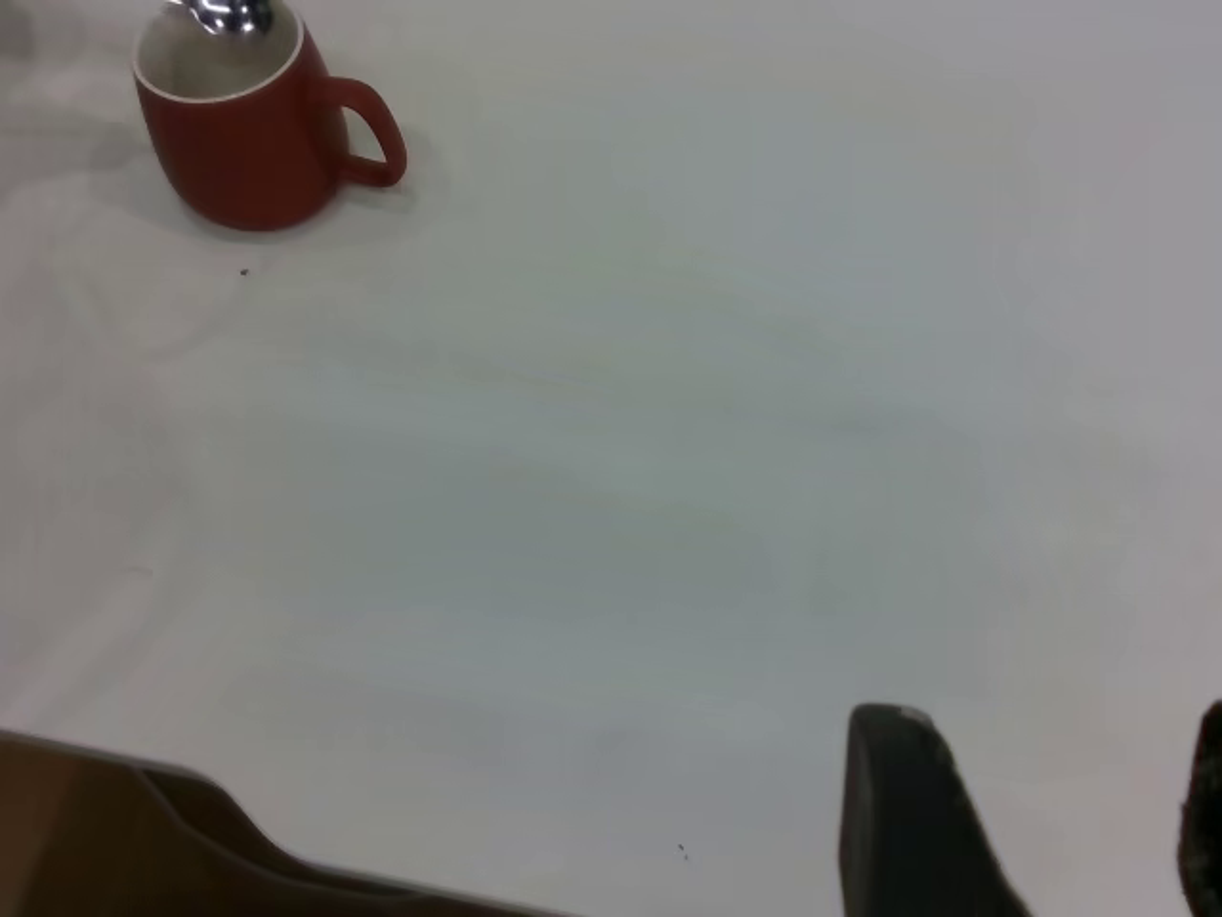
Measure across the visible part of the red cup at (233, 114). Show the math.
Real size ≈ 9.1 cm
Edges: (153, 146), (329, 76)
Apparent size = sqrt((329 - 153)^2 + (146 - 76)^2) = 189 px
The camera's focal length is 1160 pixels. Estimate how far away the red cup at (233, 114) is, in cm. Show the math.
Depth = focal length * real size / apparent size = 1160 * 9.1 / 189 = 55.9 cm
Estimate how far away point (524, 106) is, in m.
0.636
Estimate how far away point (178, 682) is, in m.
0.482
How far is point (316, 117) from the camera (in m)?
0.560
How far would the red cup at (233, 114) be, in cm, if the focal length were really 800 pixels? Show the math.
Depth = focal length * real size / apparent size = 800 * 9.1 / 189 = 38.5 cm
